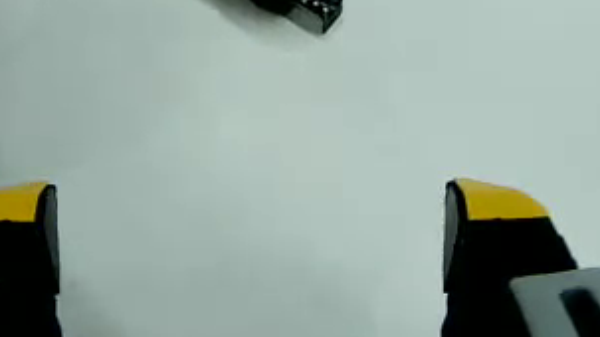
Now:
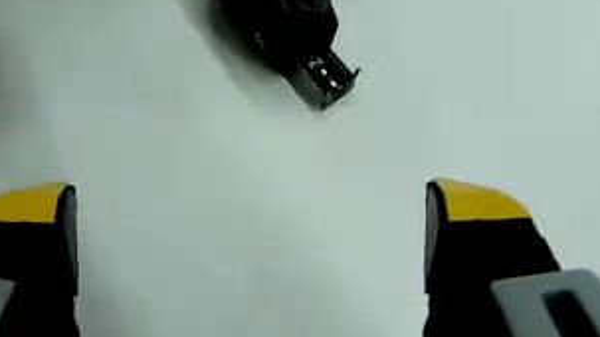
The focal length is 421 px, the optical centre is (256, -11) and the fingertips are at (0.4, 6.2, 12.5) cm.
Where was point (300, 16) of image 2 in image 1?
out of view
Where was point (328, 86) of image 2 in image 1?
[323, 12]
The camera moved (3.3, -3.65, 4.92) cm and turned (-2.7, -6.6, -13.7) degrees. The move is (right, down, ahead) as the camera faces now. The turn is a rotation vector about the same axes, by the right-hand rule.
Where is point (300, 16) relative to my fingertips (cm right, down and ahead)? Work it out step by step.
Same point in image 1: out of view, so can't triangulate
Estimated depth ~ 21.4 cm
Right of the camera = (x - centre x) * depth / focal length = (300 - 256) * 21.4 / 421 = 2.2 cm
Down from the camera = (y - centre y) * depth / focal length = (16 - (-11)) * 21.4 / 421 = 1.4 cm
Offset = (right, down, depth) - fingertips = (2.2, 1.4, 21.4) - (0.4, 6.2, 12.5) = (1.8, -4.8, 8.9) cm
Is that point where the fingertips would close? no
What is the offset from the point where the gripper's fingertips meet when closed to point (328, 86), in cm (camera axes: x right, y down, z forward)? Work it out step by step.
Same point in image 1: (323, 12)
Lens distortion: small
With the camera's turn undone = (323, 12) rotated by (2.7, 6.6, 13.7) degrees = (368, 14)
Parallax in y = 14 - 86 = -72 px
Pixels from centre = 14 - (-11) = 25 px
Depth = (focal length * move down - pixels from centre * move ahead) / parallax = (421 * (-3.65) - 25 * 4.92) / (-72) = (-1536.65 - 123) / (-72) = -1659.65 / (-72) = 23.1 cm
Right of the camera ~ 4.1 cm
Down from the camera ~ 5.5 cm
Offset = (right, down, depth) - fingertips = (4.1, 5.5, 23.1) - (0.4, 6.2, 12.5) = (3.7, -0.7, 10.6) cm
Is that point where the fingertips would close? no
